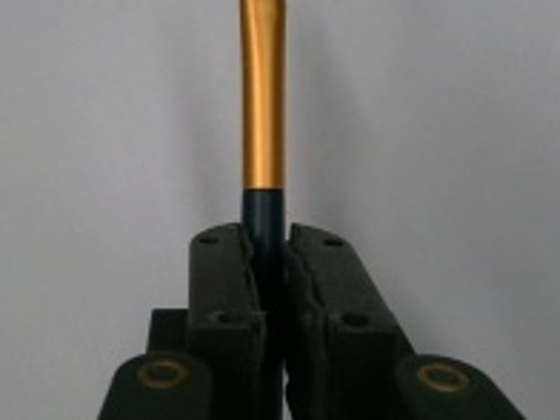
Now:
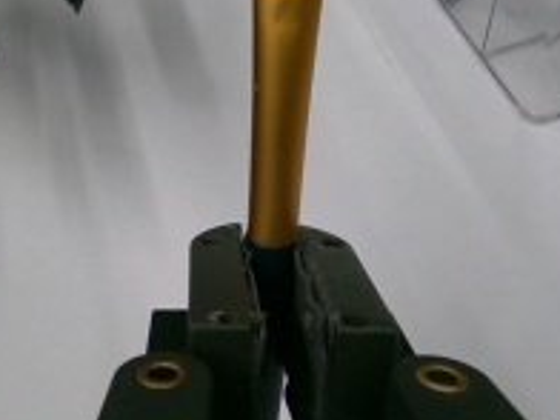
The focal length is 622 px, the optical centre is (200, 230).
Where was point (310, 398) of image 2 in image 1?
on the gripper
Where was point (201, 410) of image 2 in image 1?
on the gripper
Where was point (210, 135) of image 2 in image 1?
out of view
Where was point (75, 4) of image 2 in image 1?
moved
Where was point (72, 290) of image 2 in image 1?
out of view
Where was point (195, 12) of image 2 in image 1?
out of view
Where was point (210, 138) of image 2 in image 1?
out of view
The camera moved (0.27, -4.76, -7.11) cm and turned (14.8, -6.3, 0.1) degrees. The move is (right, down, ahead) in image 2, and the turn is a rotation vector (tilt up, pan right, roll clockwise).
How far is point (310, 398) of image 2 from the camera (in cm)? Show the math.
In image 1: it moves with the camera, so can't triangulate
Depth ≈ 8.0 cm
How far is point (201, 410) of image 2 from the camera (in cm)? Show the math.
In image 1: it moves with the camera, so can't triangulate
Depth ≈ 6.5 cm
